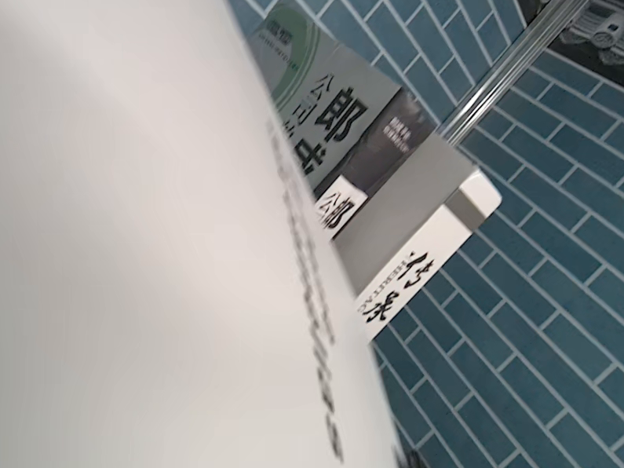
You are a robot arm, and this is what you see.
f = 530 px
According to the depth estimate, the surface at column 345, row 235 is 32 cm from the camera.
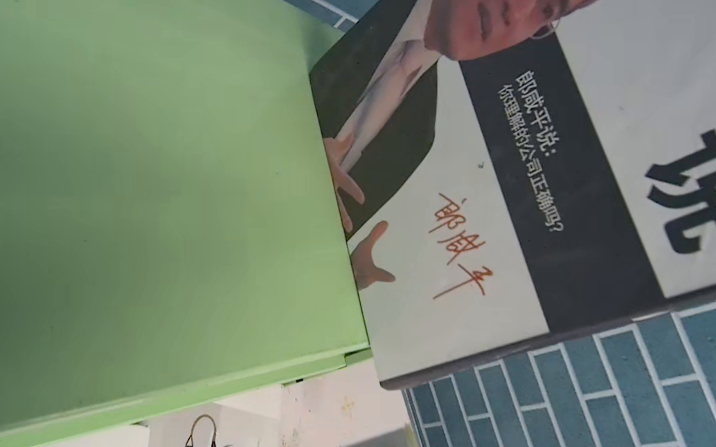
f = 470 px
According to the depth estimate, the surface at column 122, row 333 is 14 cm from the camera.
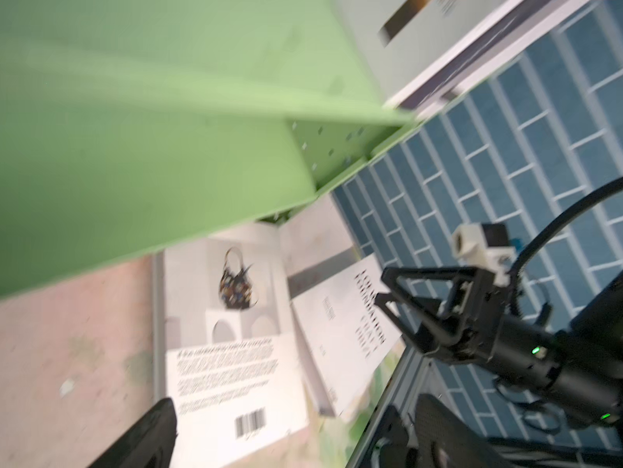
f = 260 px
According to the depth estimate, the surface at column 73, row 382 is 22 cm from the camera.
